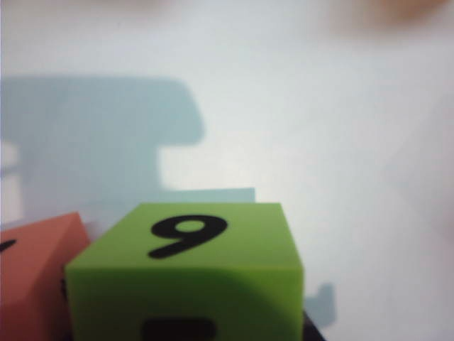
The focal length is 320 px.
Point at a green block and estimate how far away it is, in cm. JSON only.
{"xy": [180, 271], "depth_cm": 6.7}
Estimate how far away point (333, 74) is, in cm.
14.0
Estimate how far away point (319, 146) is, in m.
0.140
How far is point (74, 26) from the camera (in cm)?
12.7
